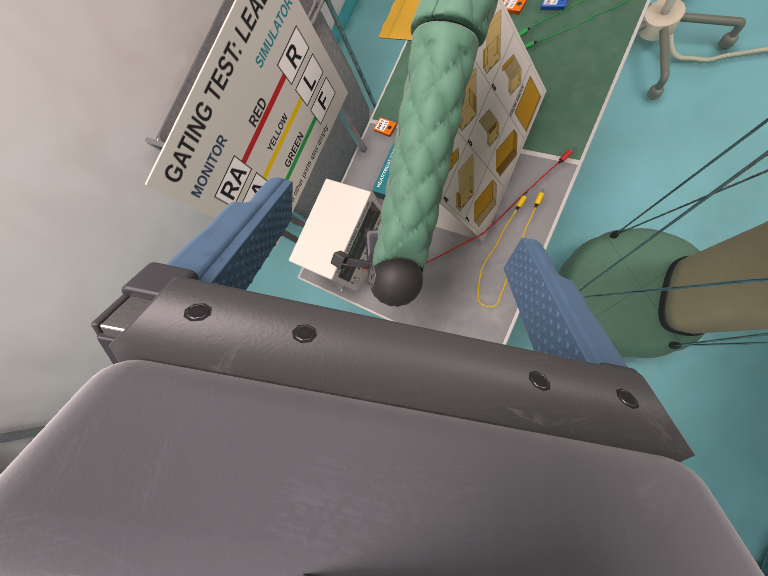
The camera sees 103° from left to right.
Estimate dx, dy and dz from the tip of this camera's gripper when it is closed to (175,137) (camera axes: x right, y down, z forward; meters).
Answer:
(-0.325, -0.197, 0.309)

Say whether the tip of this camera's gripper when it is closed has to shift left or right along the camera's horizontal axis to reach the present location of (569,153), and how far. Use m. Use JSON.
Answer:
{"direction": "right", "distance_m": 0.429}

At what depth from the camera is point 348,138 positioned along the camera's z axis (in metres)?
1.636

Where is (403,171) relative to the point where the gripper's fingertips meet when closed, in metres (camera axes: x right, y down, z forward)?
(0.016, -0.131, 0.271)

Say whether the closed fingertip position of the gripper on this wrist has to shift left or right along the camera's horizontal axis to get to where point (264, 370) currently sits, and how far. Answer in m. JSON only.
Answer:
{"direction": "left", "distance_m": 0.032}

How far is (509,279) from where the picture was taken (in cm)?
14.9

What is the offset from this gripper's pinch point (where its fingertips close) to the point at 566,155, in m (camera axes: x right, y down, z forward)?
(0.423, -0.285, 0.572)

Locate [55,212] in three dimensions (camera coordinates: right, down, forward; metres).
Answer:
(-1.334, -0.307, 1.233)

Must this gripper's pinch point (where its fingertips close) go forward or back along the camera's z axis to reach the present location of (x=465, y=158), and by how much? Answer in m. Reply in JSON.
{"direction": "forward", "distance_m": 0.502}

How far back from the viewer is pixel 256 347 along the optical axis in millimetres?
56

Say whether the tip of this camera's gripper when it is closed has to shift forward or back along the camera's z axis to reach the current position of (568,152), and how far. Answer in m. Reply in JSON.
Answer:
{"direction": "forward", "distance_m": 0.571}

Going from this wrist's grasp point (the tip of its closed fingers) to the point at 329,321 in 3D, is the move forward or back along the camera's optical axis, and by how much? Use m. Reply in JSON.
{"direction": "back", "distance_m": 0.085}

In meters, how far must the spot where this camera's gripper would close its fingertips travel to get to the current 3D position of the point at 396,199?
0.297

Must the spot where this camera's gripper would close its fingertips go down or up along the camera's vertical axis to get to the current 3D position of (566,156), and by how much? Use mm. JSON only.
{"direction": "up", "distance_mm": 283}

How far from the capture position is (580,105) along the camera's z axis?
0.745 meters

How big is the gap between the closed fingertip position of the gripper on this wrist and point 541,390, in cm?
10.3

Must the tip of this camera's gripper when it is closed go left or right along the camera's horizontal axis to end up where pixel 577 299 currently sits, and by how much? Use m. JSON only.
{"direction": "right", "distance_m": 0.063}

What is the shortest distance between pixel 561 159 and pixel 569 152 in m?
0.022
